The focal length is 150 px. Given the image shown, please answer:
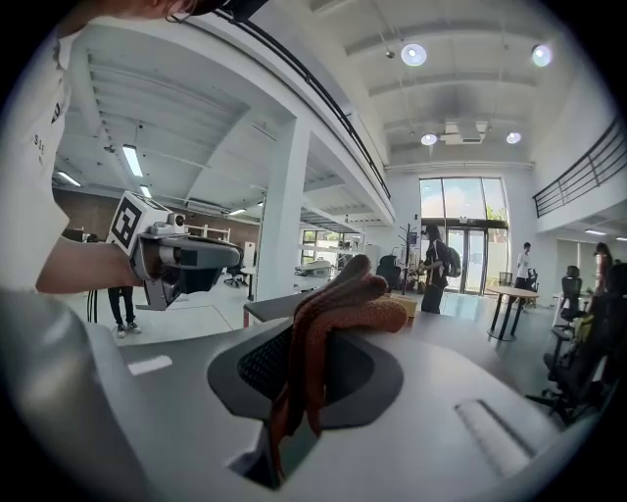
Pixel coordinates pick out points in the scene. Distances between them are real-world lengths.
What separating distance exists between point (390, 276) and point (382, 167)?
16.818 ft

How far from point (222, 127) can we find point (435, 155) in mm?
6735

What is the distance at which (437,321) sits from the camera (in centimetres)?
69.6

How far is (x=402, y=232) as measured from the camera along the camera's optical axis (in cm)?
540.4

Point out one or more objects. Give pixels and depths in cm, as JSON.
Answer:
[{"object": "cloth", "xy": [338, 314], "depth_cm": 8.5}]

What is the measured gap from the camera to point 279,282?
123.6 cm

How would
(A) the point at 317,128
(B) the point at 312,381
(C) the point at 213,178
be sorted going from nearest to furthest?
(B) the point at 312,381, (A) the point at 317,128, (C) the point at 213,178

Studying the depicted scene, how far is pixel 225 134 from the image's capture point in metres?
1.597

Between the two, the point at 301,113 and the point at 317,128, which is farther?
the point at 317,128

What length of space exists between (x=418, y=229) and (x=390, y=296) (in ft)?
18.463

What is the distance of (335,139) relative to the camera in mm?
1755

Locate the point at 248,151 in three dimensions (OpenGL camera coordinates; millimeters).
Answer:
(-1080, 1601, -2145)

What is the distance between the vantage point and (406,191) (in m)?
5.344

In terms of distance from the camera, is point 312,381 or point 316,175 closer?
point 312,381

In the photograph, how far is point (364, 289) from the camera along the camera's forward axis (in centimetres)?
8.7

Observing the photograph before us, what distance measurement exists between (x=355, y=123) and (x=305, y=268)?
4065mm

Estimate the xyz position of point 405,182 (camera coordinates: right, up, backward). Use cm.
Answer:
(392.2, 266.2, -536.3)

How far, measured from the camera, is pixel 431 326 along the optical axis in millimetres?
639
